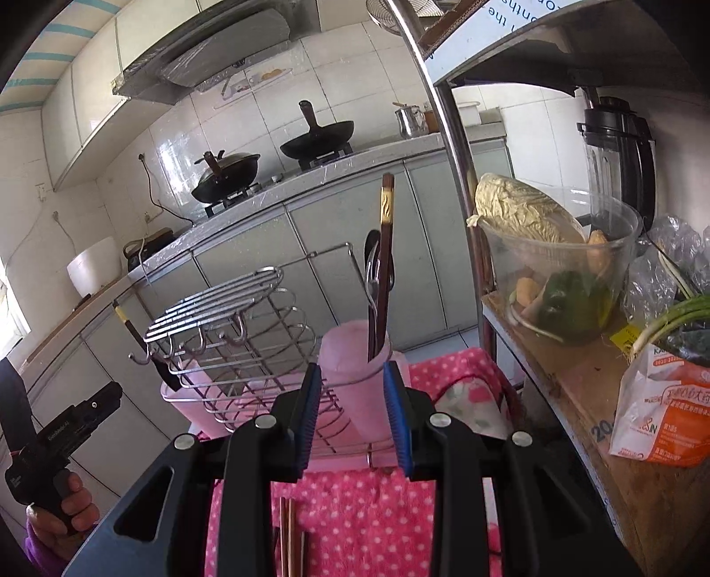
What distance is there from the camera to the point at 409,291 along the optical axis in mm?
983

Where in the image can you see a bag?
(661, 413)

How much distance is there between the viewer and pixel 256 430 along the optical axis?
0.231 feet

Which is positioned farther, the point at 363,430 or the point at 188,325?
the point at 363,430

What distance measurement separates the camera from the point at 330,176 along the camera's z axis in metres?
0.767

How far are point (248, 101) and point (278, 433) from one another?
1546 mm

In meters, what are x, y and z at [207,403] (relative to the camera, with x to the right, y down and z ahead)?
(-0.169, 0.117, 0.268)

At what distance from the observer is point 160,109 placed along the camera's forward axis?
0.929 metres

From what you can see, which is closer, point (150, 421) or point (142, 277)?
point (150, 421)

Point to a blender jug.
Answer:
(621, 151)

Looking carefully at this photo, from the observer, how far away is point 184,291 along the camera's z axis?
933 mm

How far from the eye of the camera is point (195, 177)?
4.015ft

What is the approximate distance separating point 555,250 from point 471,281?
801 mm

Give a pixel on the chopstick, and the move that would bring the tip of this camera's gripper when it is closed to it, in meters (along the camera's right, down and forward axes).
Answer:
(386, 249), offset (0.021, -0.072, 0.051)

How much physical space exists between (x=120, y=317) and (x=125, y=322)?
11mm

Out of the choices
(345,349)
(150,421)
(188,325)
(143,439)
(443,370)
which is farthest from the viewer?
(150,421)

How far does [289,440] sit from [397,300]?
0.942 metres

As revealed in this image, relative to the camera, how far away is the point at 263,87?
1.023 m

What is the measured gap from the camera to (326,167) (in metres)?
0.752

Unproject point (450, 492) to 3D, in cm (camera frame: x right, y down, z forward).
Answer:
(2.2, 4.4, 4.9)

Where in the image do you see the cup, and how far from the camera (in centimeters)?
(355, 377), 19.8 centimeters
